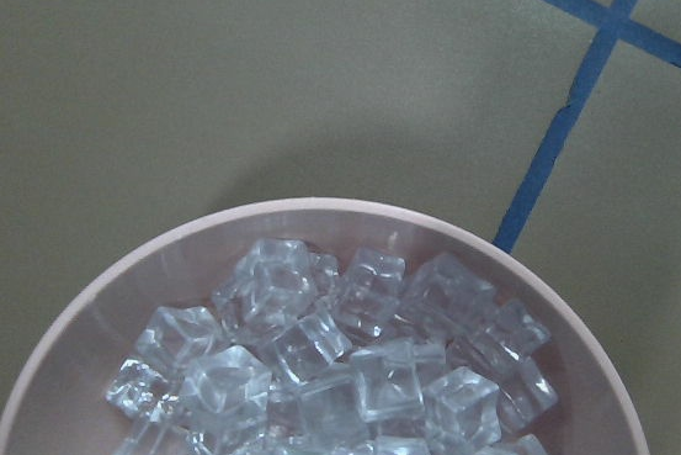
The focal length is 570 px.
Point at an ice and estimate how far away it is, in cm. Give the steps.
Position in the image: (389, 391)
Opposite edges: (379, 344), (392, 417)
Size in pixels = sqrt((392 - 379)^2 + (417 - 344)^2) = 74 px
Physical size: about 2.7 cm
Depth = focal length * physical size / size in pixels = 570 * 2.7 / 74 = 20.8 cm
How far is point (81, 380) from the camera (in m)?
0.194
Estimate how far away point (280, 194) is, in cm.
26.5
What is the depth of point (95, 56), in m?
0.264
